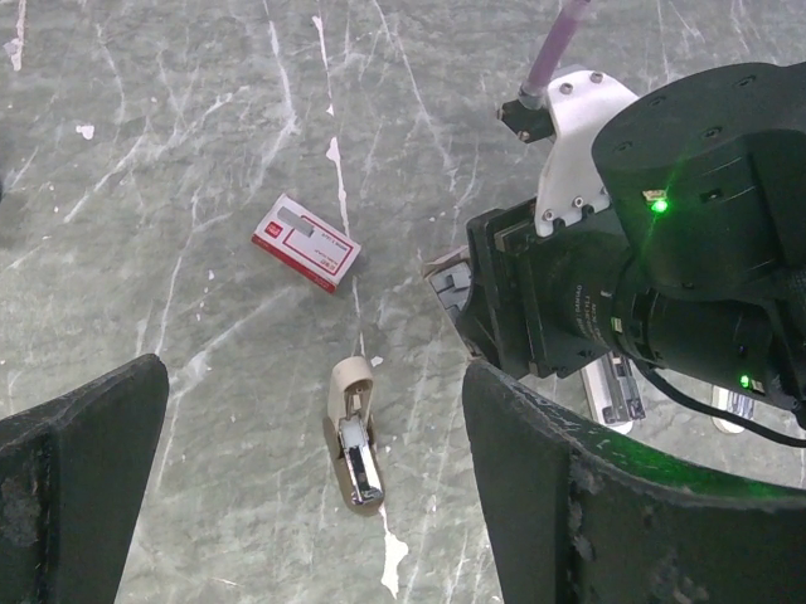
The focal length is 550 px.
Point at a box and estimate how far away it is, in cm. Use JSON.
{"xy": [305, 243], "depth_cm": 37.8}
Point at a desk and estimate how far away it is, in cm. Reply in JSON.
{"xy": [180, 190], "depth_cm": 38.5}
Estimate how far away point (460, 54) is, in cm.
47.3
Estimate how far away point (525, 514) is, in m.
0.100
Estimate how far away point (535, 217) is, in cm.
27.0
